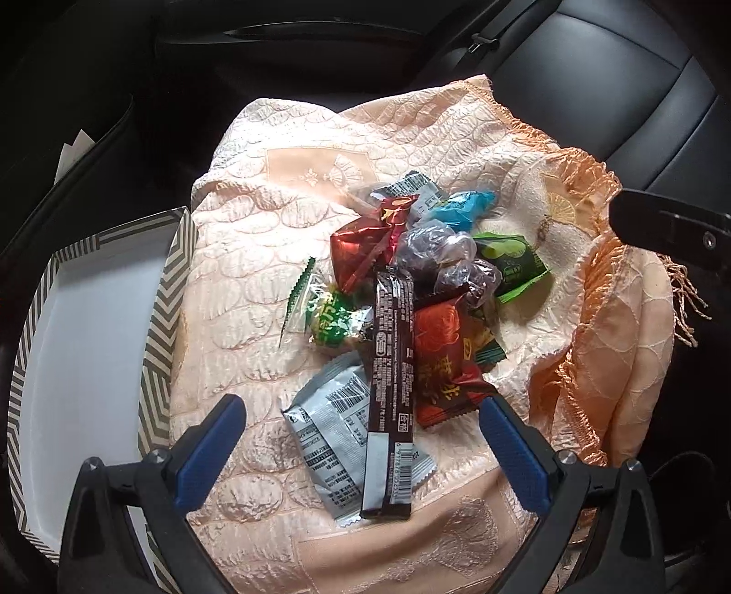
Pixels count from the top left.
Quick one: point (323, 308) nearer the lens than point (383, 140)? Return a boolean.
true
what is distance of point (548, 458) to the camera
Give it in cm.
6.1 cm
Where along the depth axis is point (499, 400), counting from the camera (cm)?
9.5 cm
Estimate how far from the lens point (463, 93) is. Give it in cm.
28.1 cm
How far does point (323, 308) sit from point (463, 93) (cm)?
36.4 cm
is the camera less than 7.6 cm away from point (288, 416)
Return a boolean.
false
